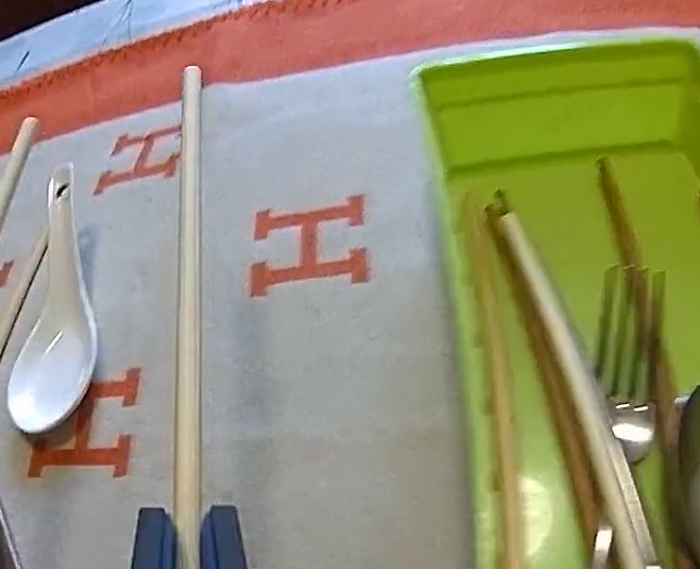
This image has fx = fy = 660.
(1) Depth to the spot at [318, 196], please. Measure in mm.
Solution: 267 mm.
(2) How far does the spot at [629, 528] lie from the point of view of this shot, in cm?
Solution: 15.1 cm.
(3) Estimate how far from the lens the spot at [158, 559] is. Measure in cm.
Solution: 9.5 cm.
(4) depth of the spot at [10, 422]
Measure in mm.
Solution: 230 mm.
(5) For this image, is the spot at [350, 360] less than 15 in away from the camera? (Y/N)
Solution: Y.
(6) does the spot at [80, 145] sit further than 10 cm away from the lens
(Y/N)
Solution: Y.
